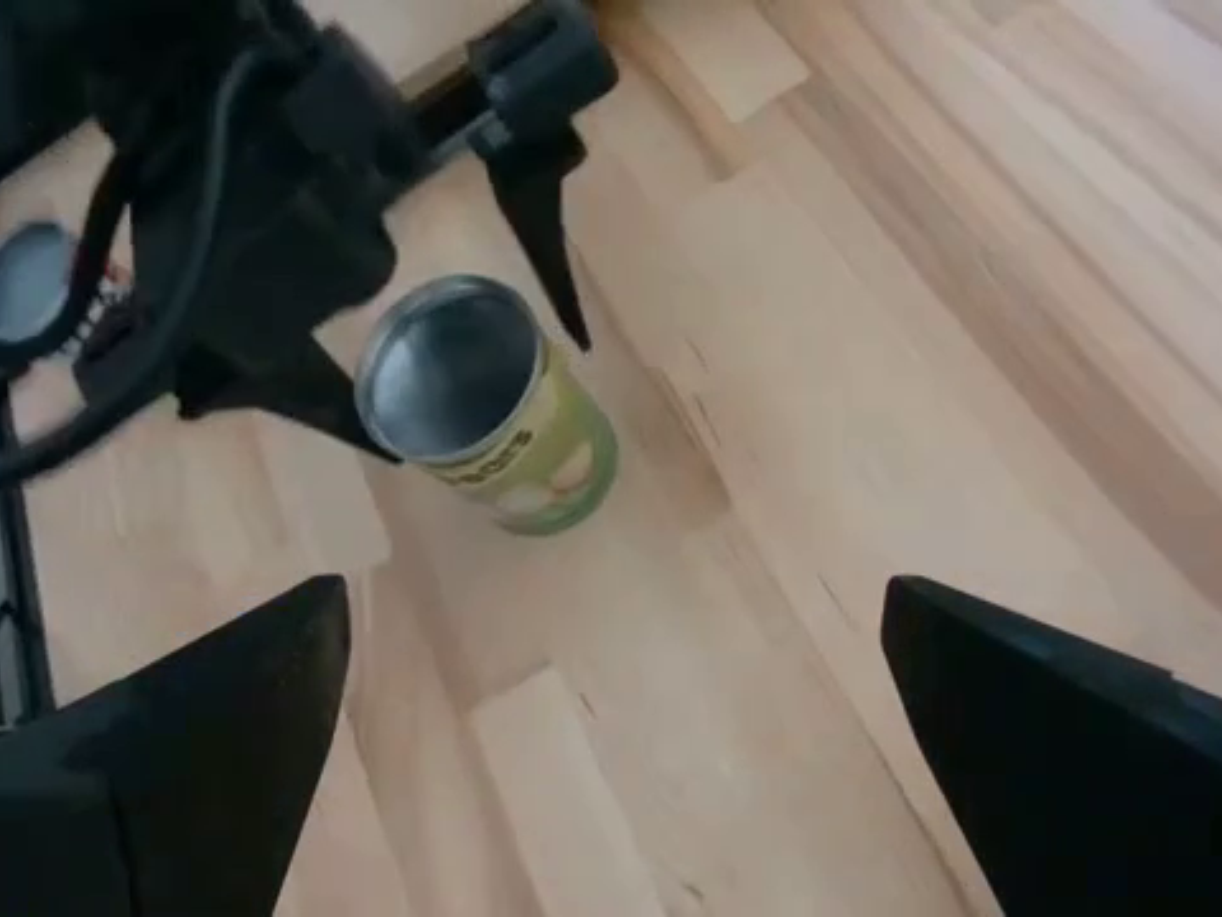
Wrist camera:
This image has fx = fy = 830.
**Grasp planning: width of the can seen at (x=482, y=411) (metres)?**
0.06 metres

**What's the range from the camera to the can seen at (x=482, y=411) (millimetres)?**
272 millimetres

